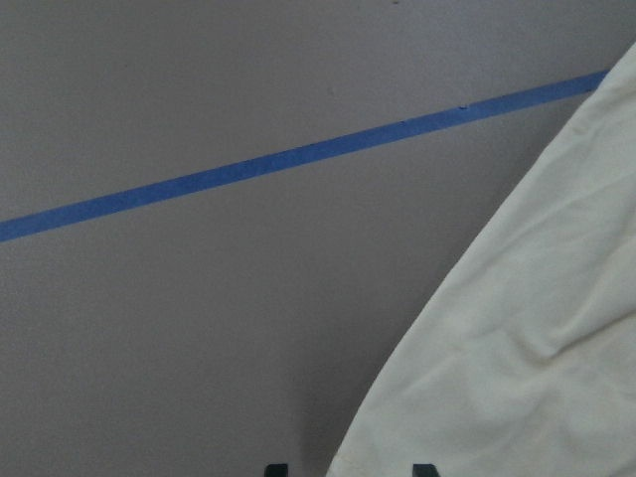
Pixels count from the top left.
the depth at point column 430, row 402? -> 7.0 inches
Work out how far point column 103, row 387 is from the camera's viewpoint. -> 7.2 inches
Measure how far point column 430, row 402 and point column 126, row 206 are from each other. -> 6.1 inches
